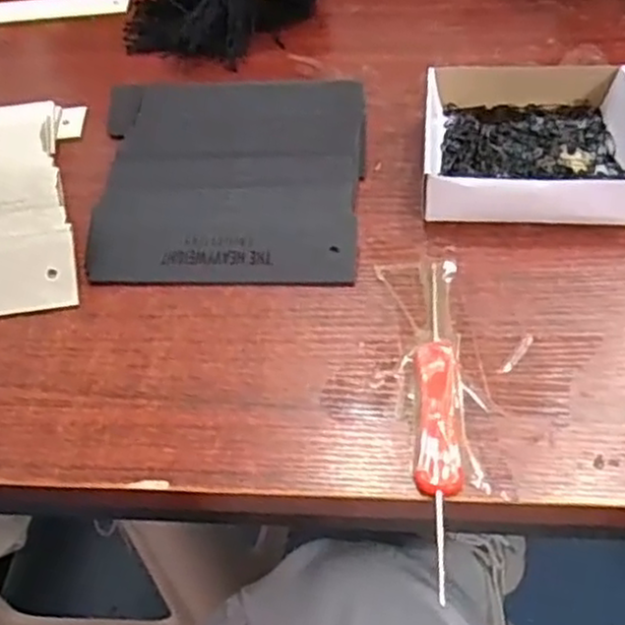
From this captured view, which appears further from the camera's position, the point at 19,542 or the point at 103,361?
the point at 19,542

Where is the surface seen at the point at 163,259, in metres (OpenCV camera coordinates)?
(-0.071, -0.025, 0.350)

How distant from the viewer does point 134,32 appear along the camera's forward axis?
52.1 centimetres

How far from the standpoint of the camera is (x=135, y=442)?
29.0cm

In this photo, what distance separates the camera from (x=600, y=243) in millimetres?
340

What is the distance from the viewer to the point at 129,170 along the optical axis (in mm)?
385

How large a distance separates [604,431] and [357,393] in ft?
0.308

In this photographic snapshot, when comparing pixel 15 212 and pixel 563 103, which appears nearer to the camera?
pixel 15 212

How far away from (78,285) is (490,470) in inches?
8.02

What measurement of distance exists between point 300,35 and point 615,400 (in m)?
0.339

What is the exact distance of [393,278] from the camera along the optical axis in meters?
0.333

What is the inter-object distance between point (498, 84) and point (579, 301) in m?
0.155

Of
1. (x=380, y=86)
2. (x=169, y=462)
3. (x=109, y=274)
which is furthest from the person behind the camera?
(x=380, y=86)

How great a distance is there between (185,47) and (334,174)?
6.66 inches

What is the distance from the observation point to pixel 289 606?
36.5cm

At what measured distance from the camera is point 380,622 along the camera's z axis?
34.9 cm

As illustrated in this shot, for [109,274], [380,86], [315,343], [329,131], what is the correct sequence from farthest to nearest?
[380,86] > [329,131] > [109,274] > [315,343]

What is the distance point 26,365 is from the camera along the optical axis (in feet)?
1.058

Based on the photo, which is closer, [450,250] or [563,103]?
[450,250]

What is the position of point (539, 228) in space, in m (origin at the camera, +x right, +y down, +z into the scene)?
(0.110, -0.040, 0.351)

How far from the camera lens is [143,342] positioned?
1.064 feet

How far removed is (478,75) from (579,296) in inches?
6.15

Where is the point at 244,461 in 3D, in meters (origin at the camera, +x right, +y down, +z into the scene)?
(-0.025, 0.056, 0.277)
